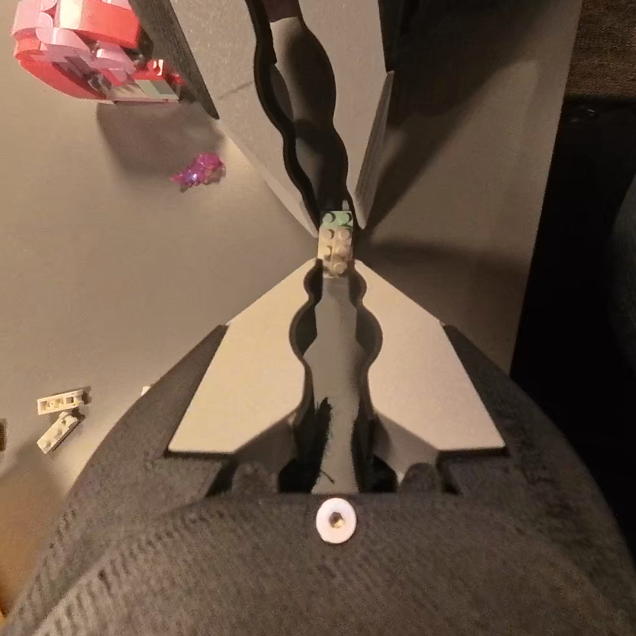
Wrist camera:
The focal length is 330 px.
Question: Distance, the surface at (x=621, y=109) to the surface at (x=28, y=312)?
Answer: 47.0 centimetres

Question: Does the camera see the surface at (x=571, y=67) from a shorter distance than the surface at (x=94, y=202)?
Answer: no

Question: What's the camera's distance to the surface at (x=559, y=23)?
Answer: 14.6 centimetres

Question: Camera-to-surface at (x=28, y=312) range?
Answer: 19.4 centimetres

